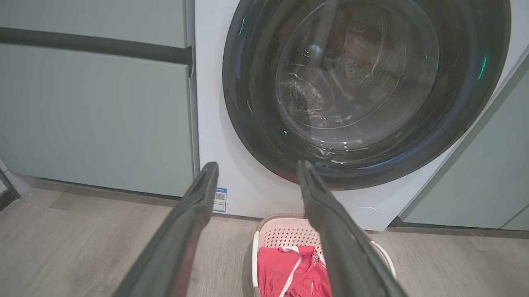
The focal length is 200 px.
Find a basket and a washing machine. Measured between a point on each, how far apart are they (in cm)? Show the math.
Basket: at (285, 230), depth ~ 55.7 cm
Washing machine: at (348, 85), depth ~ 42.3 cm
Offset across the image ~ 37.8 cm
Depth offset = 55.7 - 42.3 = 13.4 cm
Distance = sqrt(offset across the image**2 + depth offset**2) = sqrt(37.8**2 + 13.4**2) = 40.1 cm
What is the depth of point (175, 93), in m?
0.42
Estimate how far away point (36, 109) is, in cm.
45.5
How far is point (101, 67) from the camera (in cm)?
39.3
